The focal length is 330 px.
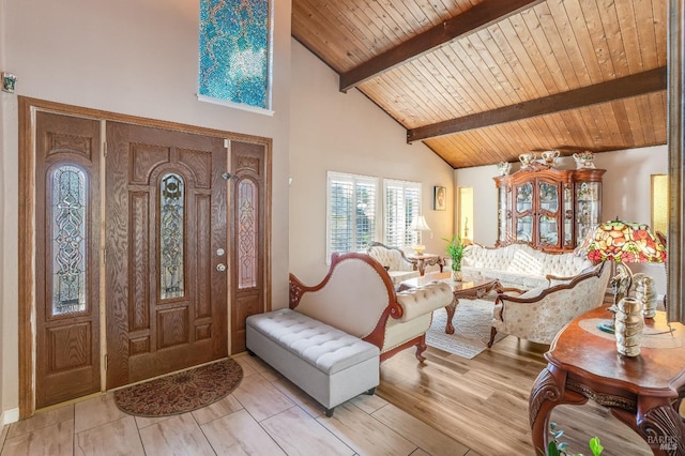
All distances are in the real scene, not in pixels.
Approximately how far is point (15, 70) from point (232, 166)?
1648 mm

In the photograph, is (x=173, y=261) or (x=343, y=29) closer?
(x=173, y=261)

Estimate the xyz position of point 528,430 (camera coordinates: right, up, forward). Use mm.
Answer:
(1270, -1387, 2271)

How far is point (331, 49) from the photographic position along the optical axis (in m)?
5.30

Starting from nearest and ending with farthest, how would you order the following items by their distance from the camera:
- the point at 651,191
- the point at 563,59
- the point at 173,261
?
the point at 173,261
the point at 563,59
the point at 651,191

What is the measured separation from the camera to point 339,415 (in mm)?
2443

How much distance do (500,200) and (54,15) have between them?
7.38 m

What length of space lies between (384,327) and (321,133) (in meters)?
3.78

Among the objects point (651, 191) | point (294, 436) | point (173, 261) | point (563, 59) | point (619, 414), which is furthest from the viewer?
point (651, 191)

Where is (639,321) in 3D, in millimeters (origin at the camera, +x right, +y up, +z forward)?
(1527, -482, 1708)

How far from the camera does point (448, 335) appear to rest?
405 centimetres

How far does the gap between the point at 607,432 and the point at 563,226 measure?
4.88m

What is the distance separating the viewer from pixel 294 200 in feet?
17.2

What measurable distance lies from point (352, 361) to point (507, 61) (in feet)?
15.2

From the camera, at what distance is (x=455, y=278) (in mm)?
4723

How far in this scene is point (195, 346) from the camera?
10.5ft

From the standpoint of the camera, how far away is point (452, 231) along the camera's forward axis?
8359 millimetres

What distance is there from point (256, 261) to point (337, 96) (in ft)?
11.8

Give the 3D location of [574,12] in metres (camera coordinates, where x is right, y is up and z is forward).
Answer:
(2.66, 2.48, 3.82)

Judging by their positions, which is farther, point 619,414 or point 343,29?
point 343,29

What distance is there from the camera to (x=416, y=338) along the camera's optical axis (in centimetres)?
328

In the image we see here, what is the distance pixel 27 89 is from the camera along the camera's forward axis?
93.5 inches

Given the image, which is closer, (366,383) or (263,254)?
(366,383)
